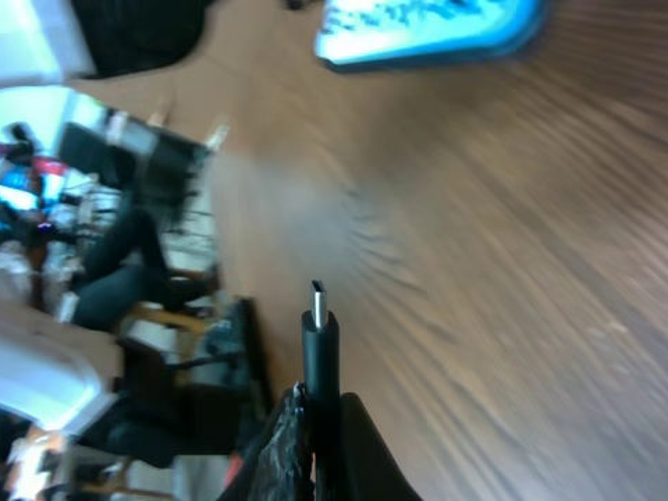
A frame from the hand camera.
In this picture, how far from the camera is pixel (148, 149)? -> 136.2 inches.
Which one is closer up, pixel (377, 45) or pixel (500, 464)? -> Pixel (377, 45).
Checking: how far is pixel (555, 468) from my camera right now? -> 8.8 inches.
What is the direct line distance between pixel (377, 45) and pixel (231, 99)? -> 28.8 inches.
Measure how far pixel (555, 468) and pixel (483, 102) are from each other. -> 9.4 inches.
I want the depth gap: how far behind pixel (458, 341) is pixel (231, 99)? -> 19.6 inches.
Would you say pixel (483, 102) sits under 9 inches away from the camera? (yes/no) -> No.
Next, the distance between pixel (458, 341) and pixel (500, 464). -> 2.9 inches.
